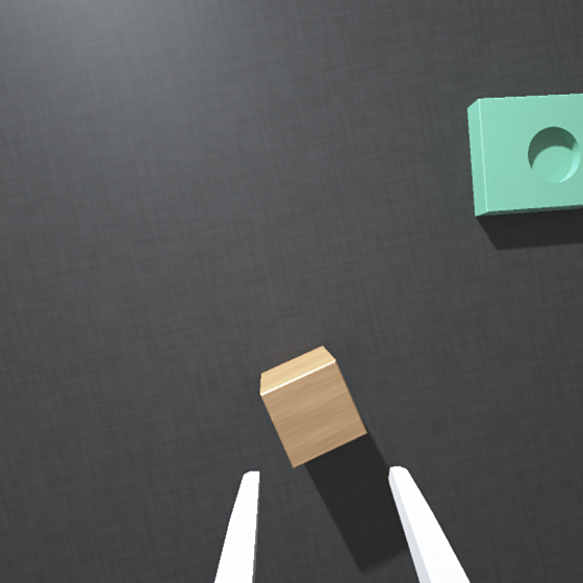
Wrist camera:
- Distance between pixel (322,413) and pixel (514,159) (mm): 167mm
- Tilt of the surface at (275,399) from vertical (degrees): 90°
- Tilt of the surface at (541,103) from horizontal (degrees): 0°
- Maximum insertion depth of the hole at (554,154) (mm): 5mm
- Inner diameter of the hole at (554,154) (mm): 30mm
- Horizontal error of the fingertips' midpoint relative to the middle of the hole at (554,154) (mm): 195mm
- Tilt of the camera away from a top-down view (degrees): 4°
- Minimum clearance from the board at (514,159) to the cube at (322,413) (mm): 113mm
